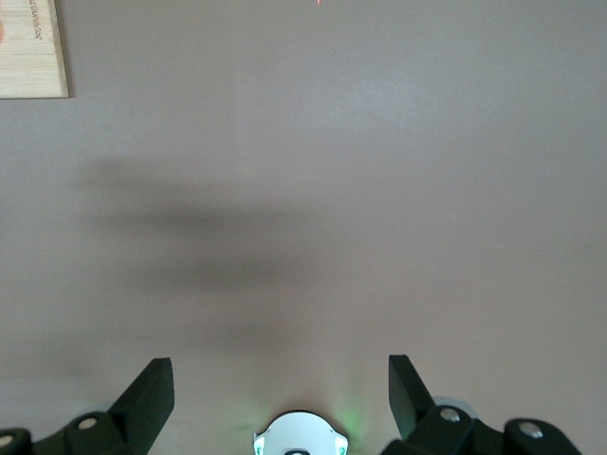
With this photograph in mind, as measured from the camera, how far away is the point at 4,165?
0.628 m

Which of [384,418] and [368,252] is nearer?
[368,252]

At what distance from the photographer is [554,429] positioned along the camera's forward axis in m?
0.095

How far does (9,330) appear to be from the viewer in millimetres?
701

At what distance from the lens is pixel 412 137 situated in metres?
0.600

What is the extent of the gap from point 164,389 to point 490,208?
2.016ft

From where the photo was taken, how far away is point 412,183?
2.023 feet

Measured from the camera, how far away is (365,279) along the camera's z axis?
65.8 cm

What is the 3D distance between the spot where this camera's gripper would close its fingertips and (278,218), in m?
0.481

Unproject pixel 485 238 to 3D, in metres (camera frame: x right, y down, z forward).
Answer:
(0.311, 0.016, 0.634)

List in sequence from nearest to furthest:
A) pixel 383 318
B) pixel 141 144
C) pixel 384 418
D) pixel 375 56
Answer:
pixel 375 56
pixel 141 144
pixel 383 318
pixel 384 418

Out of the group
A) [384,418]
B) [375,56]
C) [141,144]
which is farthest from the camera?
[384,418]

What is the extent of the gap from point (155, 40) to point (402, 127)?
0.419 metres

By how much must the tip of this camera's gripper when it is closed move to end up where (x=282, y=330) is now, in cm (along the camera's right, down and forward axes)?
(-3.4, 13.0, 52.2)

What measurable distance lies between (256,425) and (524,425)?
0.743 metres

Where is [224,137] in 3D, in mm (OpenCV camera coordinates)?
(-135, -151, 609)

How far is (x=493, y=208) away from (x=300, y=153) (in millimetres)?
342

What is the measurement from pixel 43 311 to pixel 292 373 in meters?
0.490

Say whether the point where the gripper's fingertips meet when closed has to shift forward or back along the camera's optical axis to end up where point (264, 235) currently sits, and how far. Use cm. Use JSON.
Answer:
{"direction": "forward", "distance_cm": 48.1}

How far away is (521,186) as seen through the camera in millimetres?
612

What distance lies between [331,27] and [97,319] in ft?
2.183

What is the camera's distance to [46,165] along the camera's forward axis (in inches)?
24.66

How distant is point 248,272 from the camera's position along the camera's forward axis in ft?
2.170

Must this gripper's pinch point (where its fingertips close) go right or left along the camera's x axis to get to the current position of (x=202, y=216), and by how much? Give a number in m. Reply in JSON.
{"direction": "left", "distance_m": 0.169}

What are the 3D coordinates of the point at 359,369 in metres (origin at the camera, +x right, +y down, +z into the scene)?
(0.103, 0.268, 0.700)

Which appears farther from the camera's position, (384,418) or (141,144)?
(384,418)

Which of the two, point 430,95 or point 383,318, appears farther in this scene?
point 383,318
